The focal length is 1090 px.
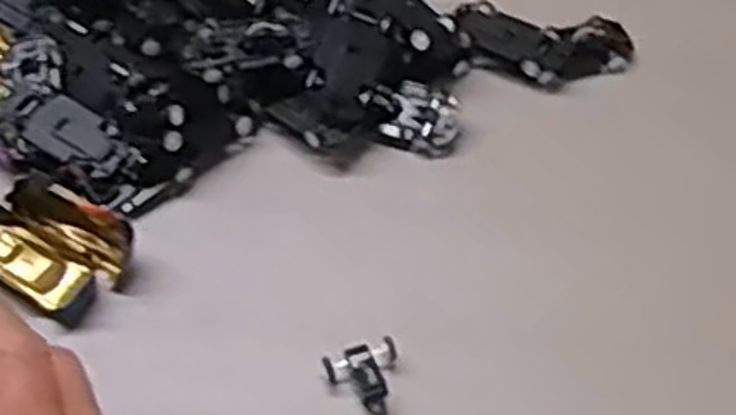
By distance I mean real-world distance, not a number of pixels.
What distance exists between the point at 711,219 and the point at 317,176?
0.619ft

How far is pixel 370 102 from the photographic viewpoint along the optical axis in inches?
20.77

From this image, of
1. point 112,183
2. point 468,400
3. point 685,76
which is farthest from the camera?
point 685,76

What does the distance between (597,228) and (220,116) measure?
0.618 feet

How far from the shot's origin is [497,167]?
0.53m

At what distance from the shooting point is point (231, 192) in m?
0.53

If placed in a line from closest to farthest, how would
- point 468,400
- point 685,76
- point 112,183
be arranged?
point 468,400, point 112,183, point 685,76

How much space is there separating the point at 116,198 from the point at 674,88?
0.29 metres

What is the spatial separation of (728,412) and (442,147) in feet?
0.60

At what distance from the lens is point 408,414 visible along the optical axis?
455 millimetres

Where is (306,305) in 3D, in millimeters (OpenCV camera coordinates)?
(-27, 44, 490)

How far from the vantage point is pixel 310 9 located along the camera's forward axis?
1.844 feet

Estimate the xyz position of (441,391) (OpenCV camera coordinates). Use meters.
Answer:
(0.031, 0.079, 0.462)

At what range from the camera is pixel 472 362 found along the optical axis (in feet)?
1.54

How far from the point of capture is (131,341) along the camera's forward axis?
18.93 inches

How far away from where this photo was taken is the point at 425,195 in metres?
0.52

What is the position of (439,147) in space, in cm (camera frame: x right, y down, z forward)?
(3.5, -2.9, 53.6)

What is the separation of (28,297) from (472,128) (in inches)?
8.85

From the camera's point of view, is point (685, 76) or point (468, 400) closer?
point (468, 400)

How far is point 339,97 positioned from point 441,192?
2.60 inches

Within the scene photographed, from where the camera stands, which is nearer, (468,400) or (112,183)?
(468,400)

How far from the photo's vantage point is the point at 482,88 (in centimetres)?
56.0
